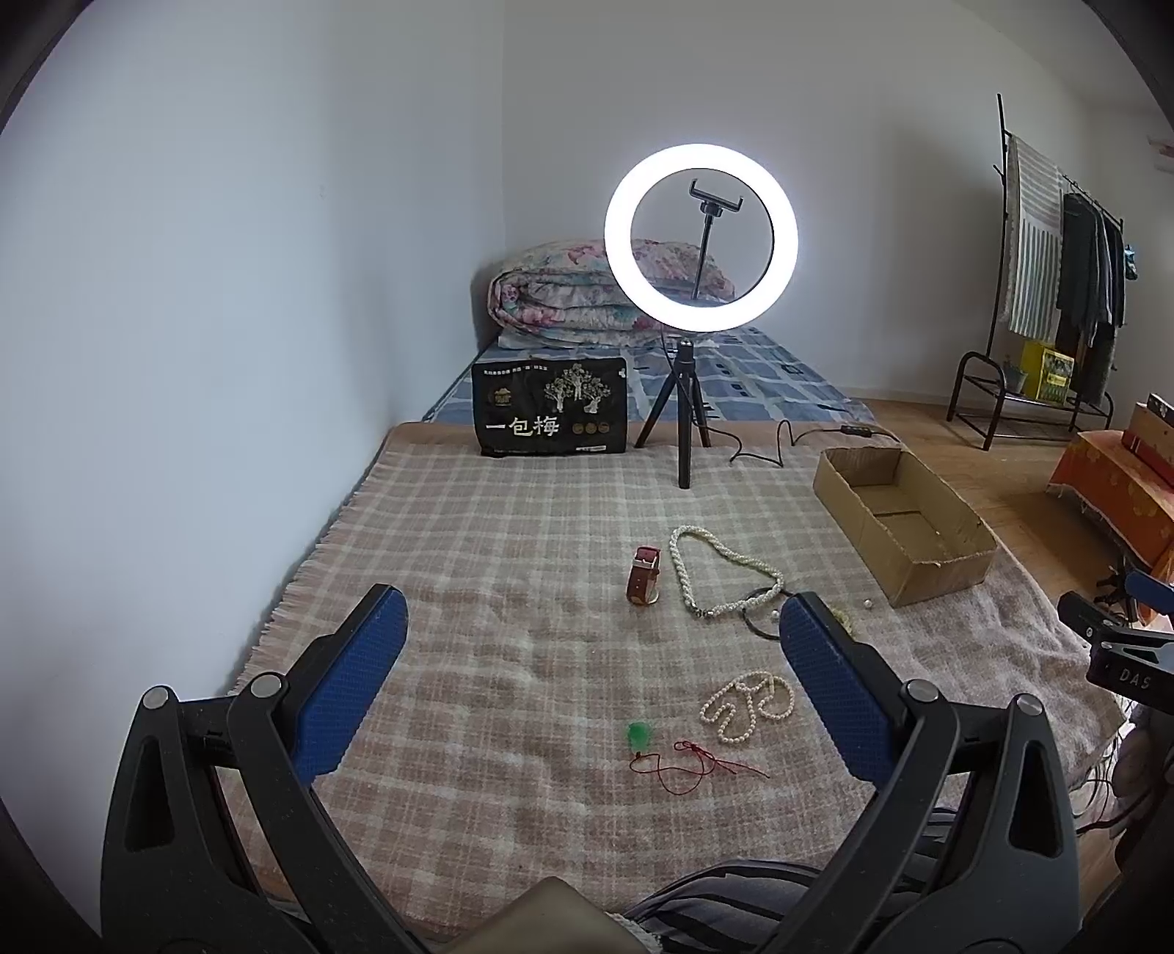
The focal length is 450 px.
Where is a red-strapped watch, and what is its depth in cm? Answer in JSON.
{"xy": [646, 564], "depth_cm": 41.7}
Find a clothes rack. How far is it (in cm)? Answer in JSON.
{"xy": [972, 379], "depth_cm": 153.6}
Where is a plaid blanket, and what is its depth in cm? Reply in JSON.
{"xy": [483, 776], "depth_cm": 27.4}
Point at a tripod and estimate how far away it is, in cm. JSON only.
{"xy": [682, 376], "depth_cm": 63.6}
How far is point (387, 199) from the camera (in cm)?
64.9
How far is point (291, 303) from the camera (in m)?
0.44
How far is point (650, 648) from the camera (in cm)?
38.5
